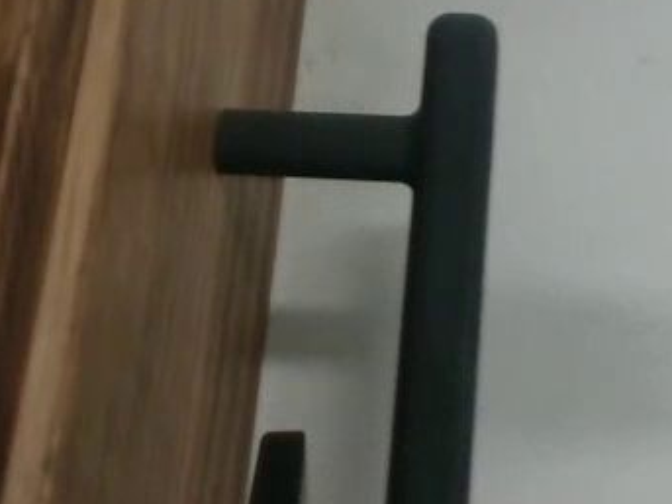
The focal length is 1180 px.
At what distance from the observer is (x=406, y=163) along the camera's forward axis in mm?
246

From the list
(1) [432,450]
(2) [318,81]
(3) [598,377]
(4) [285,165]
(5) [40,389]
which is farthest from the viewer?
(2) [318,81]

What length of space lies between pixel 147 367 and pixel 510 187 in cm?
13.0

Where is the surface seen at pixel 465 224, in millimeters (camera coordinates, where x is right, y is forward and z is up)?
(25, 231, 5)

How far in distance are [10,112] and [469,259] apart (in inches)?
3.69

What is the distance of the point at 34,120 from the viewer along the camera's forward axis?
6.96 inches

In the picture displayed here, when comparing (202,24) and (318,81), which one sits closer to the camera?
(202,24)

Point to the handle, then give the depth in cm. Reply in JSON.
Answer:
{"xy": [441, 318], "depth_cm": 22.6}

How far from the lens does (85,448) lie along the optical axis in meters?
0.19

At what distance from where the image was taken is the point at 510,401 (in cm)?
29.4

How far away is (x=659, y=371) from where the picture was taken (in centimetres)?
28.7

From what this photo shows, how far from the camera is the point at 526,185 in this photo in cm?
30.9

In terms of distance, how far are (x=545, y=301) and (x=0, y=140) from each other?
0.16m

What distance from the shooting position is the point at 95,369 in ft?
0.62

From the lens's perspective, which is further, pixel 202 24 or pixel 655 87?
pixel 655 87

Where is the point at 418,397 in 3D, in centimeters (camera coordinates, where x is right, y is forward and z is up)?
(1.6, 22.3, -2.7)

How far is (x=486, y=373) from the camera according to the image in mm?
297

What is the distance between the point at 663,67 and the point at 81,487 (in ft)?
0.64
